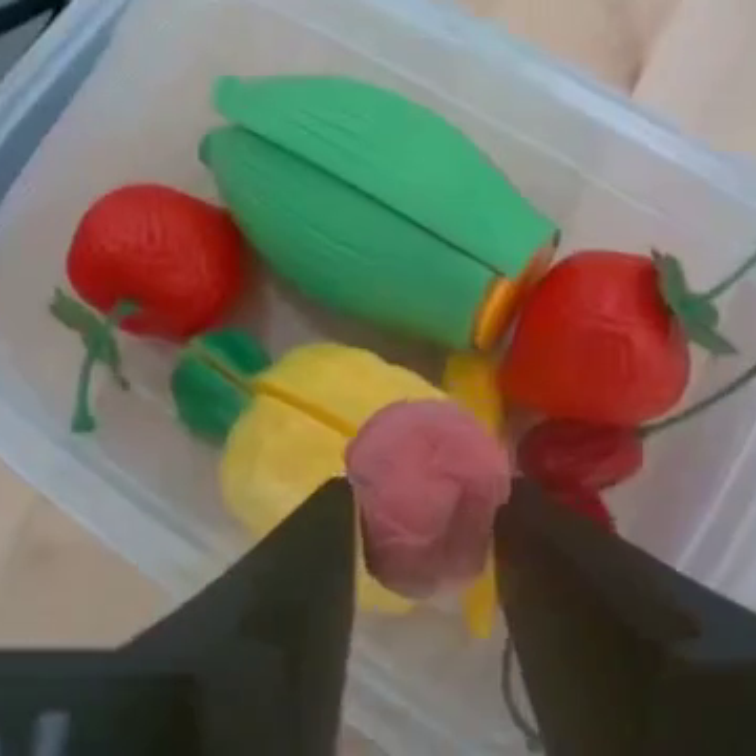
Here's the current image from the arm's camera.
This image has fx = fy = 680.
Input: What advance is still needed to bring the fingertips level with the red strawberry at (156, 259), in meters? No need to be exact. Number only.
Output: 0.06
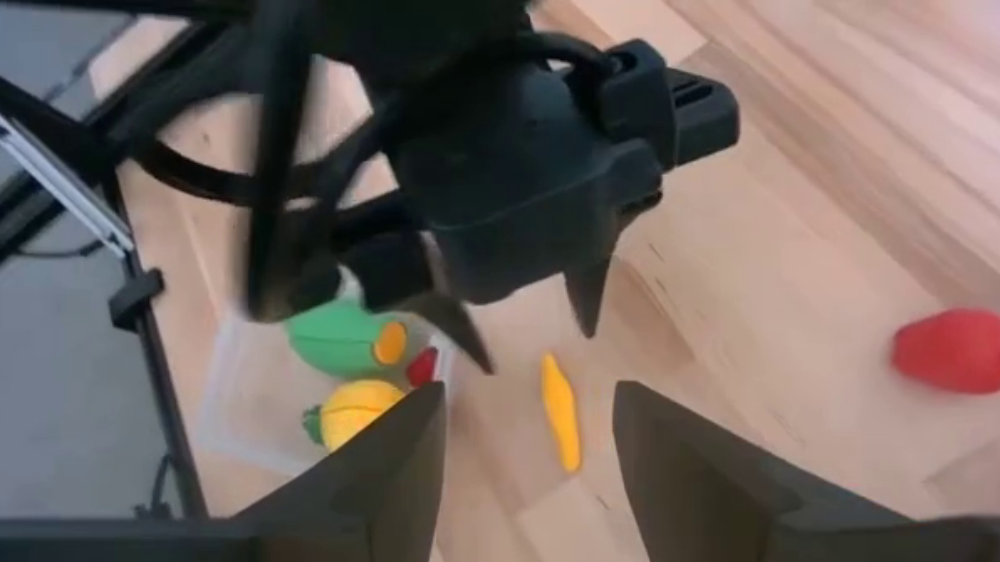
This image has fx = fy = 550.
Input: What advance is still needed to bring the fingertips level with the yellow pepper at (559, 396), in meters? No need to be exact. Number only.
Output: 0.18
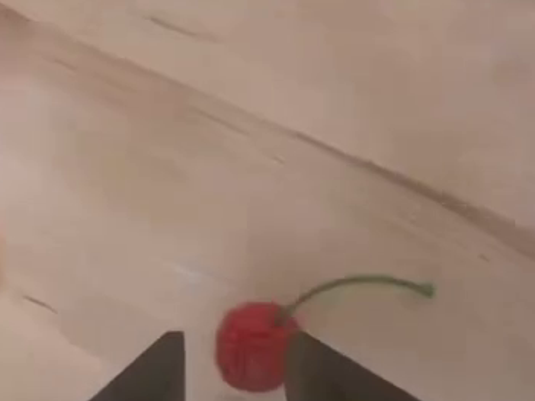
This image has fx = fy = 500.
Input: What advance is still needed to bring the fingertips level with the red cherry at (256, 328), in meters? No need to be exact. Number only.
Output: 0.03
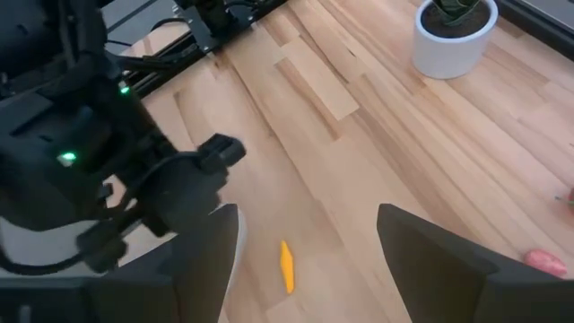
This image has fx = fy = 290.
Input: What advance is still needed to bring the fingertips level with the red strawberry at (544, 261), in meters? No need to be exact. Number only.
Output: 0.16
